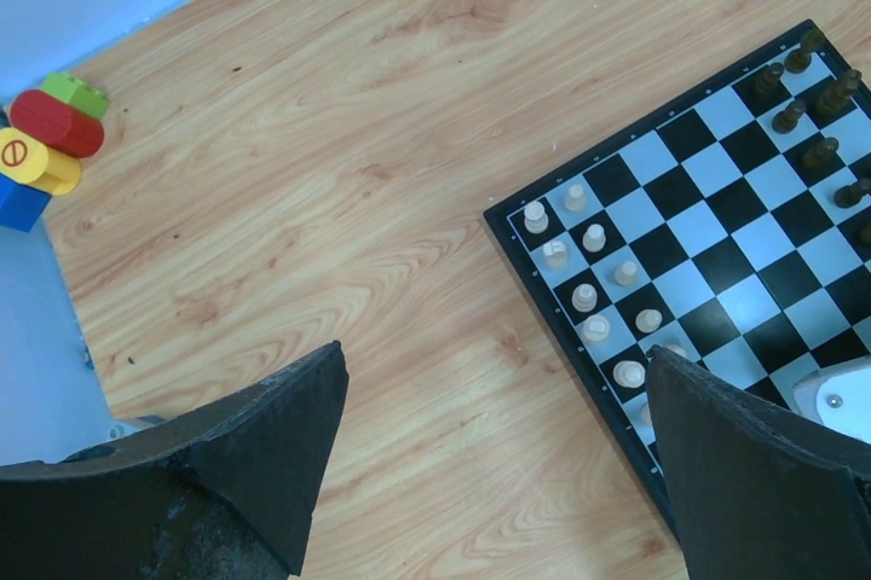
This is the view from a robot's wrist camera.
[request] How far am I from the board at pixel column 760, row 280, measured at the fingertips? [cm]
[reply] 28.1
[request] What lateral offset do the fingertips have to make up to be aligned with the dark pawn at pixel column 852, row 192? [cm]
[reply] 23.5 right
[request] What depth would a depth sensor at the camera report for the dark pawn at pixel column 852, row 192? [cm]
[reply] 34.6
